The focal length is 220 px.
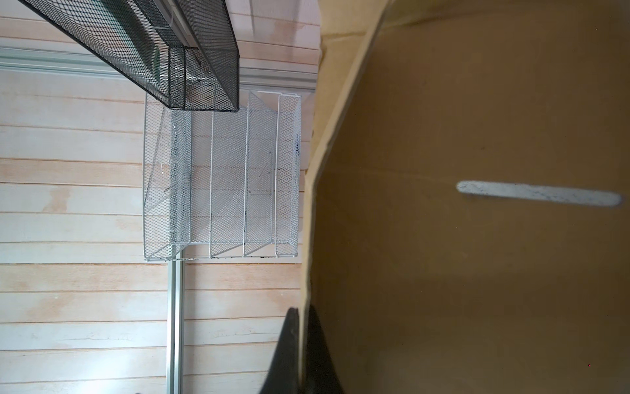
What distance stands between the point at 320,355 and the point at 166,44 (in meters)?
0.452

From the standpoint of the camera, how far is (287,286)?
1.996 ft

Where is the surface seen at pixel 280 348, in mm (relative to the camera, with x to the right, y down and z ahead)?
(-6, 46, 70)

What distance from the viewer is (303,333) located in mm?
76

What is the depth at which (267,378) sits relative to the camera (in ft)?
0.199

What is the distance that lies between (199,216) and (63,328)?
42.3 cm

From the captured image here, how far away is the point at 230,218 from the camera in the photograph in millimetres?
567

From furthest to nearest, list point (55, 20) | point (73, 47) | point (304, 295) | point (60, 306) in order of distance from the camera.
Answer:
point (60, 306) > point (73, 47) > point (55, 20) > point (304, 295)

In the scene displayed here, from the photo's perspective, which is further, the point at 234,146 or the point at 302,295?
the point at 234,146

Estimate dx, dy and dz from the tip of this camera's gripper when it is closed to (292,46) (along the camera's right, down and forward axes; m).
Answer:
(-0.014, -0.339, 0.367)

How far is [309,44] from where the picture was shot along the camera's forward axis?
1.483ft

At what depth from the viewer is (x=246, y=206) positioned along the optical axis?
56.5 cm

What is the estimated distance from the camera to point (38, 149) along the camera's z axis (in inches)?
20.75

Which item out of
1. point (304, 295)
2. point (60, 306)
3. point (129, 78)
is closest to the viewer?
point (304, 295)

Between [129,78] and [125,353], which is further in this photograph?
[125,353]

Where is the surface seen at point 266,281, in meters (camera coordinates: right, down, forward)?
(-0.090, 0.227, 0.603)

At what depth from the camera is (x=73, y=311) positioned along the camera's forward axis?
55.0cm

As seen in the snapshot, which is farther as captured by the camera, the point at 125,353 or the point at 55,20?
the point at 125,353

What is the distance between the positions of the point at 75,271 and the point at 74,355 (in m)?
0.198

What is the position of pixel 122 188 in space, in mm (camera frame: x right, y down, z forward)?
(-444, -10, 553)

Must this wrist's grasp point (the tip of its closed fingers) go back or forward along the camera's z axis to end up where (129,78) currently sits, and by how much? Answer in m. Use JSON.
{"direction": "forward", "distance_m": 0.206}

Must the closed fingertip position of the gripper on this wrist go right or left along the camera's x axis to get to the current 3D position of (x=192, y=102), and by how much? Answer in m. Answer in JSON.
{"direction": "left", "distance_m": 0.203}

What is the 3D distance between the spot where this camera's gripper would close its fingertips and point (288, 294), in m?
0.557

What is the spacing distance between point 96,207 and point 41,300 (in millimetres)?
252

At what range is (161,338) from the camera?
0.574 metres

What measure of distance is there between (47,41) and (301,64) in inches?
21.25

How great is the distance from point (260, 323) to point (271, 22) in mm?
659
